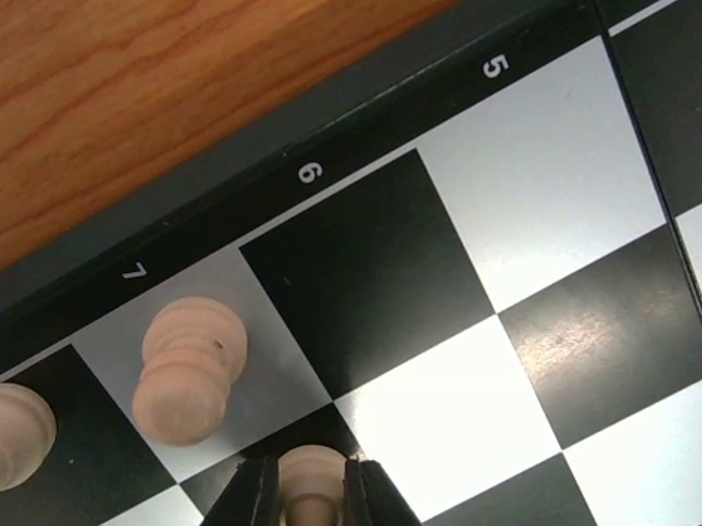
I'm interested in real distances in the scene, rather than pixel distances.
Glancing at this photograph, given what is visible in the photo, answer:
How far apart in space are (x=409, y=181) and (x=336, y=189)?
0.038 ft

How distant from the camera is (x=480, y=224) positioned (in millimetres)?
96

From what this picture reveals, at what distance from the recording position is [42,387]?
0.092 meters

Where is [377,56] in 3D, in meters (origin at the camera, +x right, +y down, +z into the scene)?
(0.004, -0.031, 0.089)

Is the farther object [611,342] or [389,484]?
[611,342]

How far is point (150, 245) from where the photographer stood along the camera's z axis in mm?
89

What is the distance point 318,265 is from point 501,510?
0.198 ft

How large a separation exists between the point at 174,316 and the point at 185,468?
0.032 meters

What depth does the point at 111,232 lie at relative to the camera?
0.088 m

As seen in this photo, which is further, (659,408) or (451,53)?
(659,408)

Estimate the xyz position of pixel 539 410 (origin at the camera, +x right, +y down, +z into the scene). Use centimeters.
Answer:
(3.4, 2.7, 10.7)

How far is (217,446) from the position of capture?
3.92 inches

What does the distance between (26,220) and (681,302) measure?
0.116 meters

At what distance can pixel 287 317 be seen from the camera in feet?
0.313

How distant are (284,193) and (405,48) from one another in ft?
0.092

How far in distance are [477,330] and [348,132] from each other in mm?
40

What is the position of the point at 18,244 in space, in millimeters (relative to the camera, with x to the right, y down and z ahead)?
(-60, -3, 101)

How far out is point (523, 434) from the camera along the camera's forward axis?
0.108 m

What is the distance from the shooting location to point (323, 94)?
0.089 meters

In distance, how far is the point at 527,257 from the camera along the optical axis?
0.099m
